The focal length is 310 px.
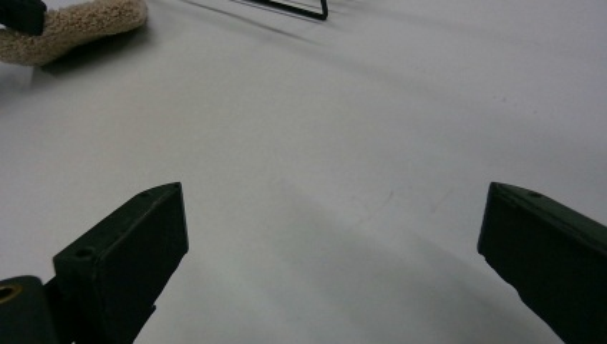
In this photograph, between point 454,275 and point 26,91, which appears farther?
point 26,91

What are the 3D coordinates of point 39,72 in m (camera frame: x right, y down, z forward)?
(-0.254, -0.097, 0.298)

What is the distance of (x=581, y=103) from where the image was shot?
149 mm

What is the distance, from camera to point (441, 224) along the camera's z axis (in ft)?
0.425

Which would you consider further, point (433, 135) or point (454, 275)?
point (433, 135)

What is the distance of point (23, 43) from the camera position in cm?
25.3

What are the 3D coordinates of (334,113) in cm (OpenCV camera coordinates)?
(1.9, -3.4, 18.1)

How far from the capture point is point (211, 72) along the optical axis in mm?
235

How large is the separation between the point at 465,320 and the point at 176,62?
26.0 cm

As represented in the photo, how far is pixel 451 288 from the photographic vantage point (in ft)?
0.377

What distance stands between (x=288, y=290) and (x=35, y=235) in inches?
6.04

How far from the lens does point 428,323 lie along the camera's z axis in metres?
0.110

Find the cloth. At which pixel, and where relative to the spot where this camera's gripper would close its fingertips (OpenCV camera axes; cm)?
(72,25), offset (-20.0, -13.1, 14.3)

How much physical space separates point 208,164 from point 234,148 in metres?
0.017

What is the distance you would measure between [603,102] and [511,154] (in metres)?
0.053

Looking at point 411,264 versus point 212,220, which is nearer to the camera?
point 411,264

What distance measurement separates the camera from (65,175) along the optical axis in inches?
7.88

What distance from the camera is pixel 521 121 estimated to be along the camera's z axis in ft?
0.495
